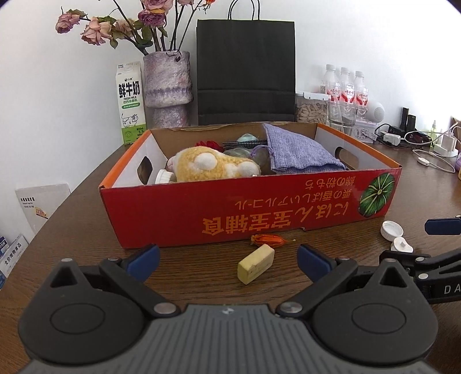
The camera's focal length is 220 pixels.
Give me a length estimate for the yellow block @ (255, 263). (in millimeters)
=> 37 mm
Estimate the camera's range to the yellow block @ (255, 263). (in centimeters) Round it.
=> 16 cm
